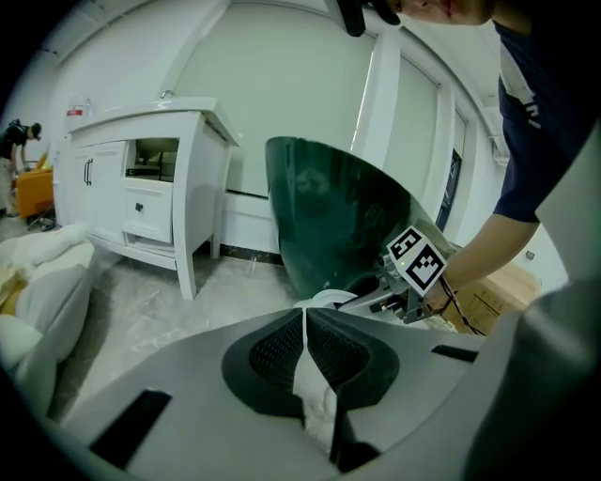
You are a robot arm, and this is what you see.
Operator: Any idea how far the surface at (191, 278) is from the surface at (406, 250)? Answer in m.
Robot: Estimated: 0.709 meters.
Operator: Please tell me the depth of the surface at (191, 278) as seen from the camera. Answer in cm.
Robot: 49.8 centimeters.
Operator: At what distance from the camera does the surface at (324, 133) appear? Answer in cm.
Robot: About 91.1 centimeters from the camera.
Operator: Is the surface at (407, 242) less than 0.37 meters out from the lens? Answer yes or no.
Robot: Yes
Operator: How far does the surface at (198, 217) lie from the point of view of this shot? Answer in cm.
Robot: 54.3 centimeters, roughly.
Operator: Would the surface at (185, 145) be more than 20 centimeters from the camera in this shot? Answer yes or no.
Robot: Yes
